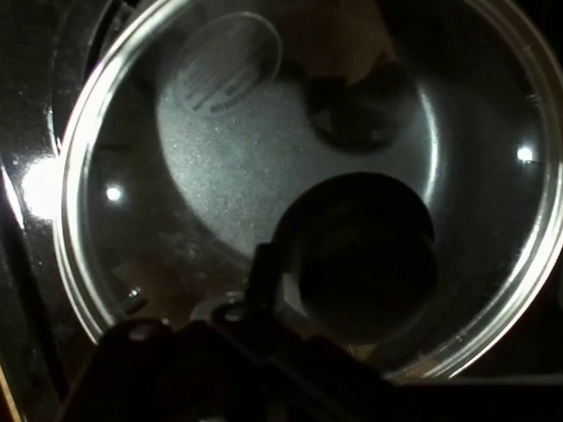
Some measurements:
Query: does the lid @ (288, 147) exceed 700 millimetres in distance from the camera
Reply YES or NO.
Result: NO.
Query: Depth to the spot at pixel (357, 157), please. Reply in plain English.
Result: It's 288 millimetres away.
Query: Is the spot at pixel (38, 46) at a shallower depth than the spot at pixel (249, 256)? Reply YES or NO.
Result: YES.
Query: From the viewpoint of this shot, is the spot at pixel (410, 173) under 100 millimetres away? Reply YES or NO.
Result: NO.
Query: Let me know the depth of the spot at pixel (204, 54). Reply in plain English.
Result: Looks like 247 millimetres.
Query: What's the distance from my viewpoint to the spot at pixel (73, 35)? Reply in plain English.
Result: 253 millimetres.
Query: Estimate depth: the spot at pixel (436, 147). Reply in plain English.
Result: Looks like 275 millimetres.
